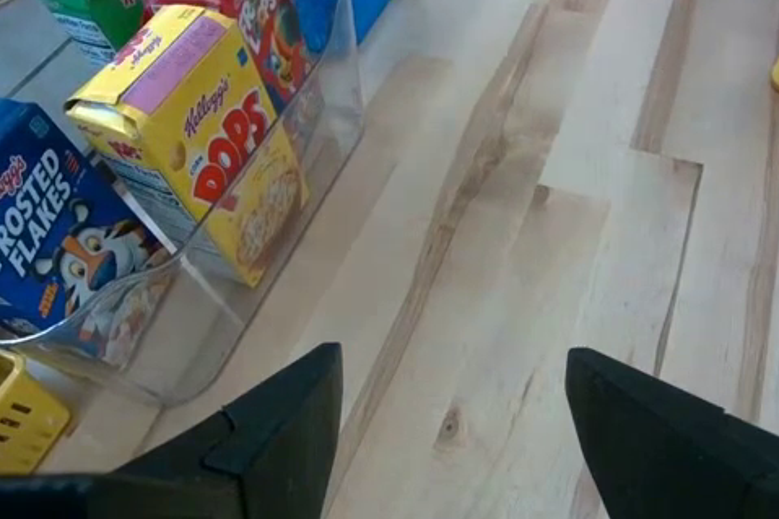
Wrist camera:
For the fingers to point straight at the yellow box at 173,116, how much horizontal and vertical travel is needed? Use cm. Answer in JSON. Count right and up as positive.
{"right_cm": -10.5, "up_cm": 4.3}

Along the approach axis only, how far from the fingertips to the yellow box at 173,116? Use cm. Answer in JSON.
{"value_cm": 12.3}

